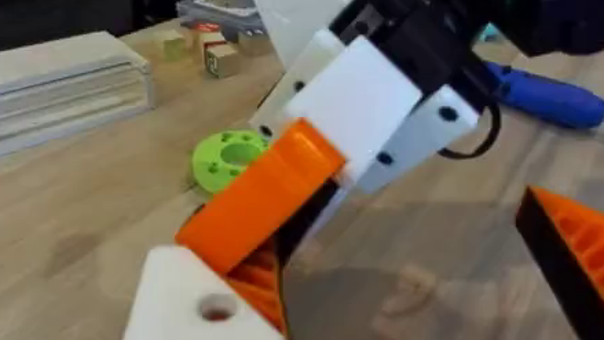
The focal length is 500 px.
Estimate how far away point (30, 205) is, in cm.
41.8
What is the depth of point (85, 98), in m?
0.518
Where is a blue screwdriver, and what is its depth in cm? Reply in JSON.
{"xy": [555, 101], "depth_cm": 55.9}
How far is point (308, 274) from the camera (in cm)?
37.7
